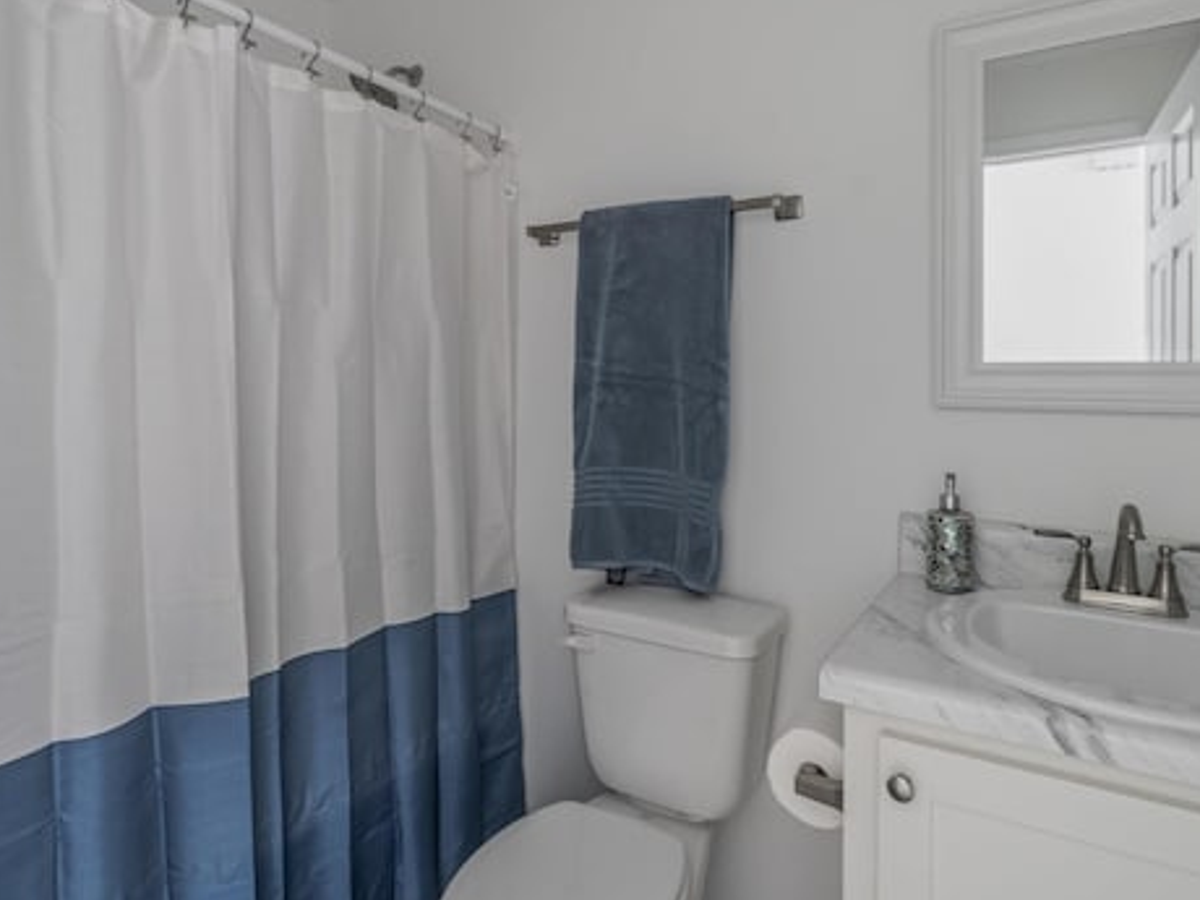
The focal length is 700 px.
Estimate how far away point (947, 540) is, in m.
1.155
